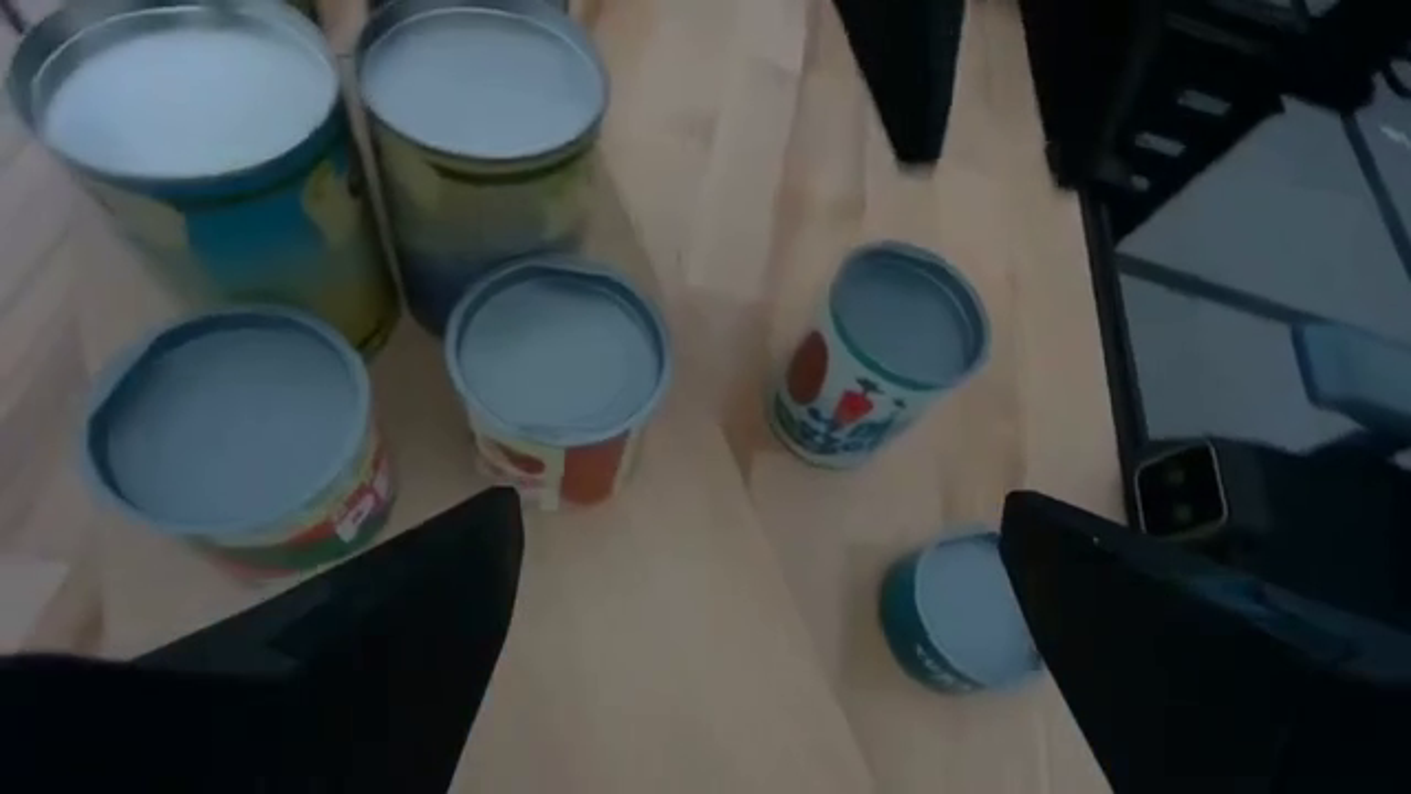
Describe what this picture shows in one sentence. Several round cans and cups stand on a light wooden surface in dim light, with dark gripper fingers reaching in from the edges.
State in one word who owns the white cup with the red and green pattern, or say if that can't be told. Unknown
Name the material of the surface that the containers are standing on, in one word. Wood
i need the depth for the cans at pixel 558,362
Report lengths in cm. About 20.7 centimetres.
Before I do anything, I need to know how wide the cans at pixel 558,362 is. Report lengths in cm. Best guess: 6.2 centimetres.
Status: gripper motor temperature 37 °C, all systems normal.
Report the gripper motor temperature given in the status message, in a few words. 37 °C
